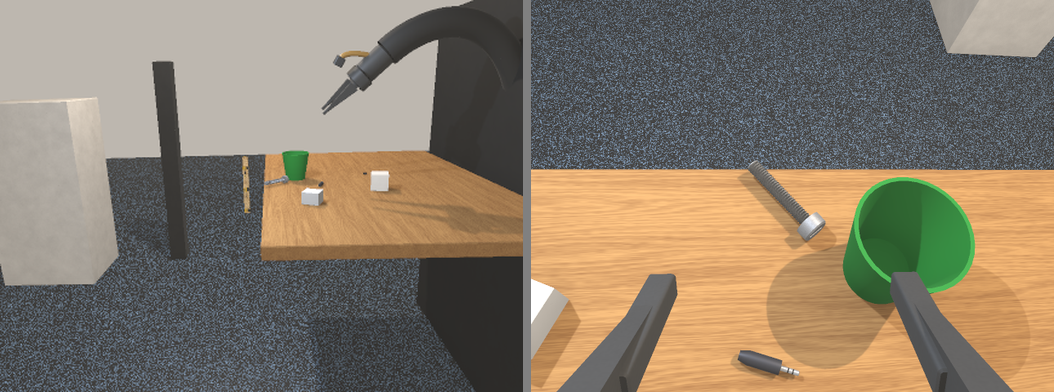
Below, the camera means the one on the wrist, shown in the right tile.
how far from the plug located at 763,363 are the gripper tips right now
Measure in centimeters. ~20.0 cm
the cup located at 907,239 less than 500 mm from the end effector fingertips yes
